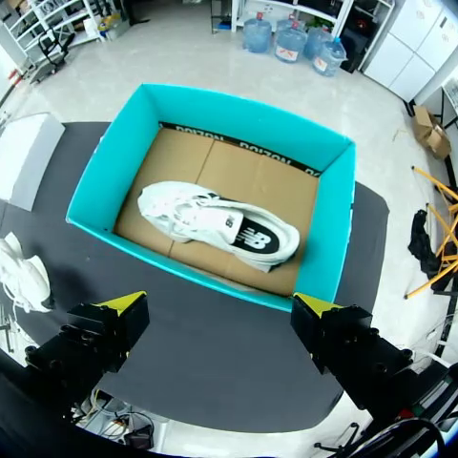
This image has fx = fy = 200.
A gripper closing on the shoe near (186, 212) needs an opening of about 7 centimeters.
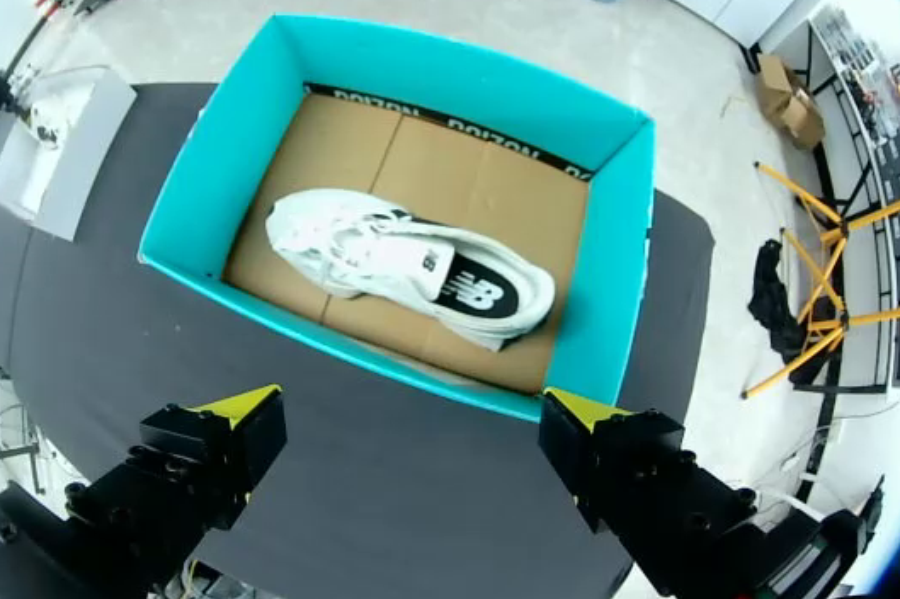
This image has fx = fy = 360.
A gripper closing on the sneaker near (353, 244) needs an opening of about 7 centimeters.
